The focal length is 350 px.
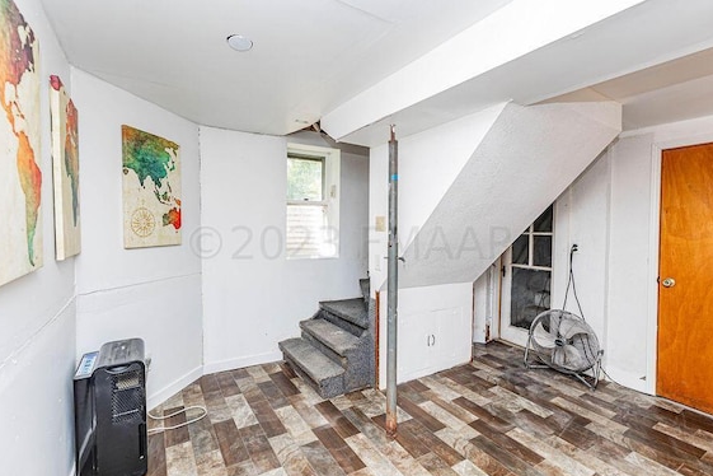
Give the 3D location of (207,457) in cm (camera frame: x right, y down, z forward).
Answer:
(-89, 130, 208)

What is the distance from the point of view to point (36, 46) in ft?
4.35

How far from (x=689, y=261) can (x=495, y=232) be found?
1.41 meters

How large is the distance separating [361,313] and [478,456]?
1.54 metres

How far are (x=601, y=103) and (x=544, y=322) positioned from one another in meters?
2.06

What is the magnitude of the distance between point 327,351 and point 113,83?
2.60 meters

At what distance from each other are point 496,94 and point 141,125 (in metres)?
2.37

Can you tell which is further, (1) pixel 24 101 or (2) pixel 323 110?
(2) pixel 323 110

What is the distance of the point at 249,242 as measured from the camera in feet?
11.2

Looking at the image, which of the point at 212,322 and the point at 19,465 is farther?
the point at 212,322

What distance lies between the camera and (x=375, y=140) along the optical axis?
290cm

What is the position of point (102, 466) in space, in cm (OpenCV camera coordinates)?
(-133, 119, 182)

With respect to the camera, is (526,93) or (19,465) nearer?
(19,465)

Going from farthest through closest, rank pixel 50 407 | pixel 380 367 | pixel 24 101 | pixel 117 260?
pixel 380 367, pixel 117 260, pixel 50 407, pixel 24 101

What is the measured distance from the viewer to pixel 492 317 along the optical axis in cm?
428

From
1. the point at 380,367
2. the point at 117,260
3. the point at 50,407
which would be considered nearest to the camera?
the point at 50,407

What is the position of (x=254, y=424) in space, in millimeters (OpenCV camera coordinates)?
(-708, 1295, 2441)

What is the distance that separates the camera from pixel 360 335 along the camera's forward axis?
3210 millimetres

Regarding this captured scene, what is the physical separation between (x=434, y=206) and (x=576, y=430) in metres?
1.79

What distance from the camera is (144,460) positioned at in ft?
6.24

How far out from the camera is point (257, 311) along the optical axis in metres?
3.50

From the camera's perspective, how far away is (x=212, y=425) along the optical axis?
7.93 feet

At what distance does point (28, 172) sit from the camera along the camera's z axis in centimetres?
119
